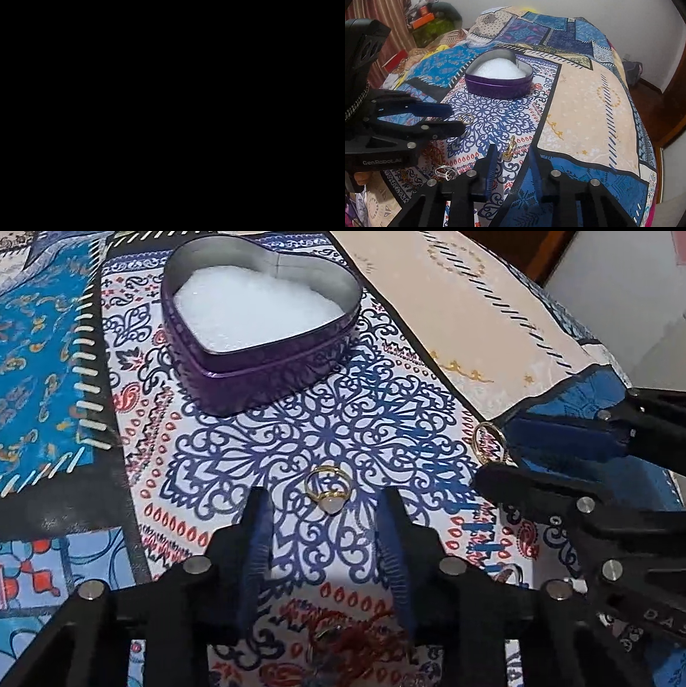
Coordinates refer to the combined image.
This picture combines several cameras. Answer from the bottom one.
Camera-to-pale stone located at (328, 490) range?
[A] 27.3 cm [B] 13.7 cm
B
Please work out how wide the pale stone located at (328, 490) is.
[A] 3.3 cm [B] 1.8 cm
B
